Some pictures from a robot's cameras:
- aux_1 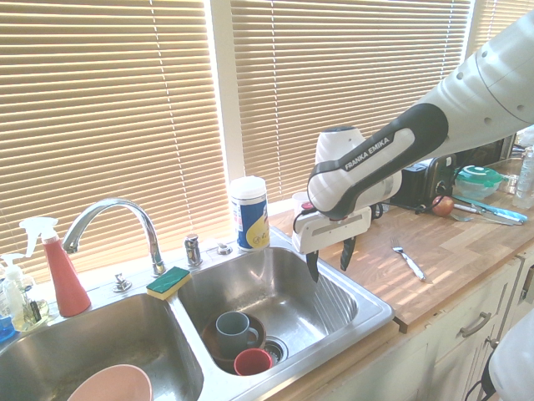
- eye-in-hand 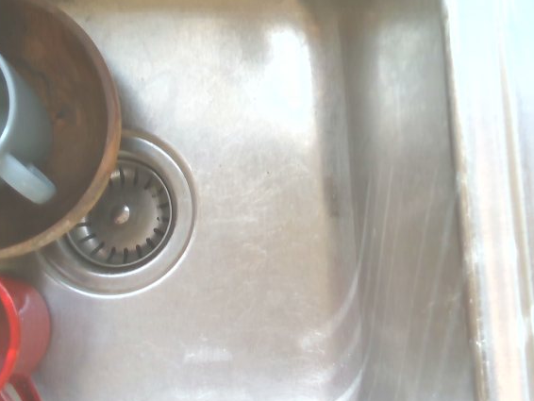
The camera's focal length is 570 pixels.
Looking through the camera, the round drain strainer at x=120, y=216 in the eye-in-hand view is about 0.400 meters away.
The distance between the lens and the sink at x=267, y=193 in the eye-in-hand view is 0.404 meters.
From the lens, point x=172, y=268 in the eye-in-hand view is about 0.395 meters away.
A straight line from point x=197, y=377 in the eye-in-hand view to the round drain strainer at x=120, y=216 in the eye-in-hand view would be 0.122 meters long.
